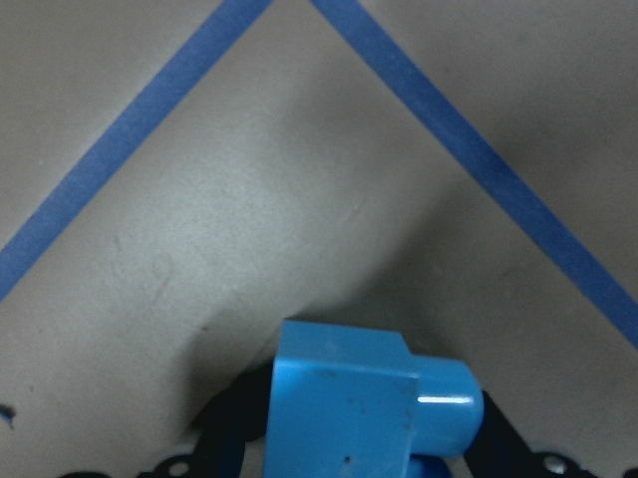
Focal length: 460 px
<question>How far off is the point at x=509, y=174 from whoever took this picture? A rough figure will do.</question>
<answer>About 0.14 meters</answer>
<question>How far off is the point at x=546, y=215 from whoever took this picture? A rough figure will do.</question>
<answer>About 0.14 meters</answer>
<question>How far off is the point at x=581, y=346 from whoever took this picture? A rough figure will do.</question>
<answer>About 0.15 meters</answer>
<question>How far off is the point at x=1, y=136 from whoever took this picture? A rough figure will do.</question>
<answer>About 0.14 meters</answer>
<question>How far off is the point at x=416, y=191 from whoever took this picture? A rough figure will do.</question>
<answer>About 0.14 meters</answer>
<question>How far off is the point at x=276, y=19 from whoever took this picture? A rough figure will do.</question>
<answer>About 0.13 meters</answer>
